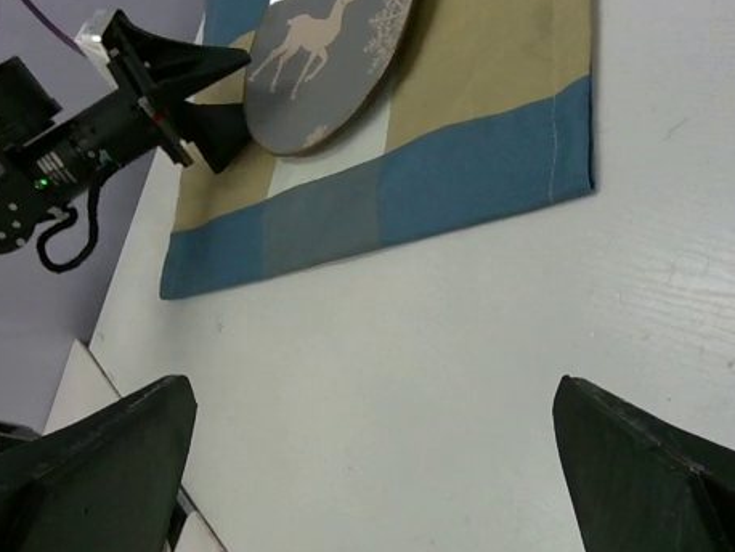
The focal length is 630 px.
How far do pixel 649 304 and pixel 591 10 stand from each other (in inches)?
6.53

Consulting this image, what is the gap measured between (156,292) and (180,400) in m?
0.554

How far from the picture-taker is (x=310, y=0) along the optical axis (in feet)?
1.788

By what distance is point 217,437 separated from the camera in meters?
0.515

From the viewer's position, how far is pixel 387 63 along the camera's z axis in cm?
43.7

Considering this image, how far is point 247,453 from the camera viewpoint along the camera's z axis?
18.84 inches

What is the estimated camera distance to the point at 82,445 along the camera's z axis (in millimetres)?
97

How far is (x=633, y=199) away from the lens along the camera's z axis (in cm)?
29.9

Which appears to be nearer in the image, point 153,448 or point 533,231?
point 153,448

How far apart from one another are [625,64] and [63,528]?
321mm

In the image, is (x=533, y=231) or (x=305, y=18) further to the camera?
(x=305, y=18)

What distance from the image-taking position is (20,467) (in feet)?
0.288

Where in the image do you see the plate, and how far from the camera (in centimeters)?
(336, 28), 51.3 centimeters

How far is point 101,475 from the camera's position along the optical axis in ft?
0.328

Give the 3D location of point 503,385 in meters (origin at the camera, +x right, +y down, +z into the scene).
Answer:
(0.070, 0.057, 0.326)

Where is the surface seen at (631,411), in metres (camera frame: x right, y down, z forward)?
(0.047, 0.024, 0.112)

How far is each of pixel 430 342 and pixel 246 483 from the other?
20.1 cm

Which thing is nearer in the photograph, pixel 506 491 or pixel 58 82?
pixel 506 491
